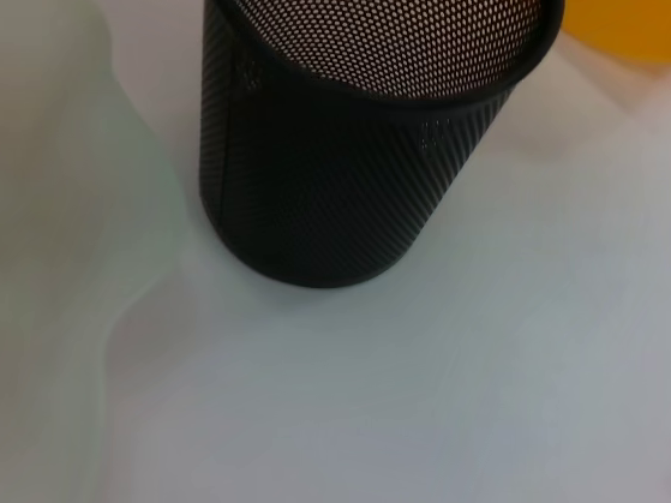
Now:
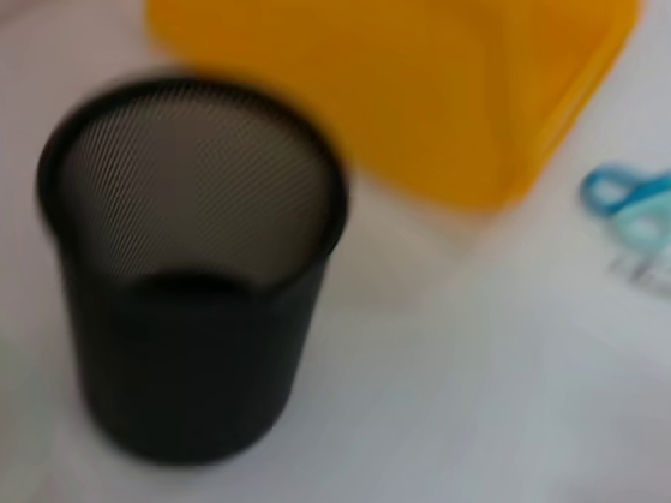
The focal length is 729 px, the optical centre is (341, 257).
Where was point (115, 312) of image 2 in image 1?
[272, 100]
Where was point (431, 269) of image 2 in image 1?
[588, 124]
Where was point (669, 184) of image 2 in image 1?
out of view
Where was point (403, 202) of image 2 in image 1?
[568, 42]
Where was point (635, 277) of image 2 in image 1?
out of view
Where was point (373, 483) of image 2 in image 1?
[490, 340]
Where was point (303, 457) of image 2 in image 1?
[419, 301]
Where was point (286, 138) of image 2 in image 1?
out of view
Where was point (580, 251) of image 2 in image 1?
out of view
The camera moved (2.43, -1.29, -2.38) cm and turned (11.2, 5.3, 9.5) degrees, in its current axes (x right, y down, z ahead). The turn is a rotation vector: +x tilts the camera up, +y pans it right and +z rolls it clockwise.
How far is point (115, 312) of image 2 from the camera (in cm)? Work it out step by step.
Match in image 1: (272, 100)
Lens distortion: small
Without the rotation = (272, 100) rotated by (-11.2, -5.3, -9.5) degrees = (192, 262)
Shift in x = 192 - 115 = 77 px
Pixels from centre = 192 - 341 = -149 px
Depth = (focal length * move right - pixels from centre * move ahead) / shift = (729 * 2.43 - (-149) * (-2.38)) / 77 = (1771.47 - 354.62) / 77 = 1416.85 / 77 = 18.4 cm
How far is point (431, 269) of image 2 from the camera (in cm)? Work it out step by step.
Match in image 1: (588, 124)
Lens distortion: small
Without the rotation = (588, 124) rotated by (-11.2, -5.3, -9.5) degrees = (498, 237)
Shift in x = 498 - 431 = 67 px
Pixels from centre = 498 - 341 = 157 px
Depth = (focal length * move right - pixels from centre * move ahead) / shift = (729 * 2.43 - 157 * (-2.38)) / 67 = (1771.47 - (-373.66)) / 67 = 2145.13 / 67 = 32.0 cm
